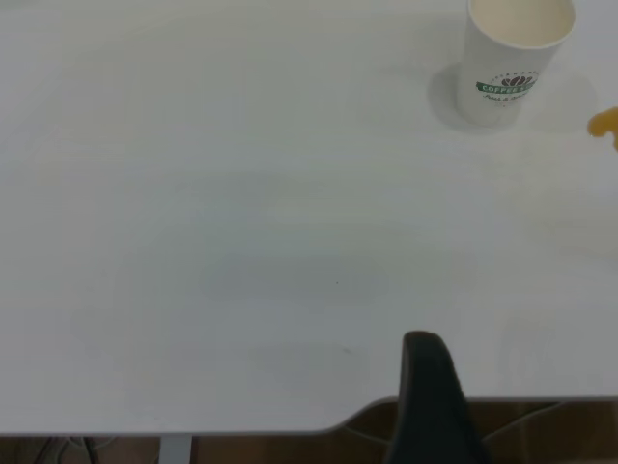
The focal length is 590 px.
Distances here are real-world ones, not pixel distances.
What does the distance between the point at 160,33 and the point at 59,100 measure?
0.127m

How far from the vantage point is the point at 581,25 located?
0.638 metres

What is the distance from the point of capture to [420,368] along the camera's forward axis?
10.6 cm

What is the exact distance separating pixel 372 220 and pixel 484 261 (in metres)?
0.104

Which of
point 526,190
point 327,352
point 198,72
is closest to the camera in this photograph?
point 327,352

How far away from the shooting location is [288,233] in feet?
1.743

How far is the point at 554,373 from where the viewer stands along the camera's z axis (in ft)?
1.565

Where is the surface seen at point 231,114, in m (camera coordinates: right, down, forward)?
(-0.084, -0.124, 0.588)

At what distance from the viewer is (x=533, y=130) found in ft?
1.902

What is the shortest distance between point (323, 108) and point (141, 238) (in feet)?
0.715

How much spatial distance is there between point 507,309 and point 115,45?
47.1cm

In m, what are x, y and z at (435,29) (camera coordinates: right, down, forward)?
(0.128, -0.224, 0.636)

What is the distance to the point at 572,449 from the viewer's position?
127.4 cm

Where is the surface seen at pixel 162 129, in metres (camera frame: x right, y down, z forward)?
(-0.149, -0.108, 0.580)

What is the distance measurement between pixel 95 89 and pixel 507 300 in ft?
1.461

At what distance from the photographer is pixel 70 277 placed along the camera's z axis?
0.513 meters

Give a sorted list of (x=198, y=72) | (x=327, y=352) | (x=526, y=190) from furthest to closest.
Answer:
1. (x=198, y=72)
2. (x=526, y=190)
3. (x=327, y=352)

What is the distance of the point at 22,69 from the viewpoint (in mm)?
612

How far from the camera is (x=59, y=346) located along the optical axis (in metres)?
0.487

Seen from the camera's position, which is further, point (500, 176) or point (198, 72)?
point (198, 72)

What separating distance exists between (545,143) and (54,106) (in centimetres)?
48.1

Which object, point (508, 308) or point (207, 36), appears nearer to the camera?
point (508, 308)

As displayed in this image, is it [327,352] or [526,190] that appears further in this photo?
[526,190]
